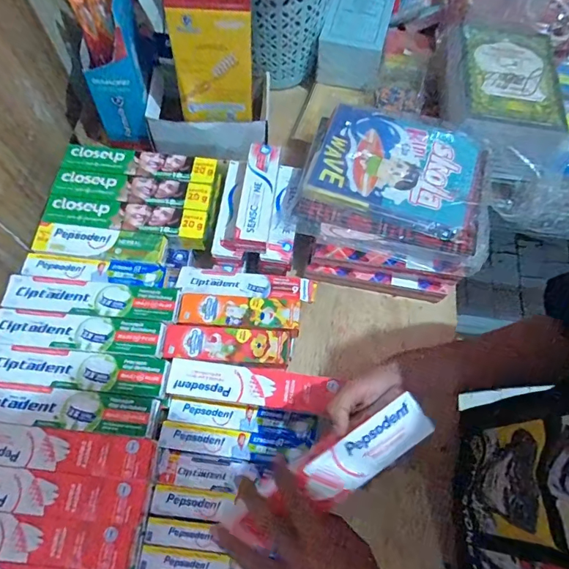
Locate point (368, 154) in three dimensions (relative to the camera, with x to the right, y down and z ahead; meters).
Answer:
(0.118, -0.181, 0.603)

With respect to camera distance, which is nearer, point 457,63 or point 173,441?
point 173,441

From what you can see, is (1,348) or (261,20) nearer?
(1,348)

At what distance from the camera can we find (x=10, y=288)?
55.9 centimetres

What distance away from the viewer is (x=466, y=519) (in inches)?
16.90

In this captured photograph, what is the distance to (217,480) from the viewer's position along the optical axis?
51.8 centimetres

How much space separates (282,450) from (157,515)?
164 millimetres

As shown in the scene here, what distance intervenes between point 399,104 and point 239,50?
293 mm

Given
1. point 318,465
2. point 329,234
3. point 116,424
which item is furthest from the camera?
point 329,234

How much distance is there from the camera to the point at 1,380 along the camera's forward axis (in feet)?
1.688

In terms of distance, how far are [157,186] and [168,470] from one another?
393 mm

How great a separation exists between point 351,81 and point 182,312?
0.513m

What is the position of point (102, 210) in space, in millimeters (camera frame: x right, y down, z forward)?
(-259, -104, 611)

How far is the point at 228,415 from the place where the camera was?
54.9 centimetres

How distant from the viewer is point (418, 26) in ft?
2.771

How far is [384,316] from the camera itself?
64.1cm

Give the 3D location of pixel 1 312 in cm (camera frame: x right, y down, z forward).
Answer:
(-36.0, 3.6, 54.6)

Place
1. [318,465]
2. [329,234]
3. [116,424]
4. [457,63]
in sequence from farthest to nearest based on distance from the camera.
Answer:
[457,63]
[329,234]
[116,424]
[318,465]

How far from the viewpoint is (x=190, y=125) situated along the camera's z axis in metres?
0.669

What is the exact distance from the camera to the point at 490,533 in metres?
0.388

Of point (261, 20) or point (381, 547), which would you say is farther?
point (261, 20)

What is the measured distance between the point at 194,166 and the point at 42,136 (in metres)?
0.247

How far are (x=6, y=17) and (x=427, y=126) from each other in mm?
584
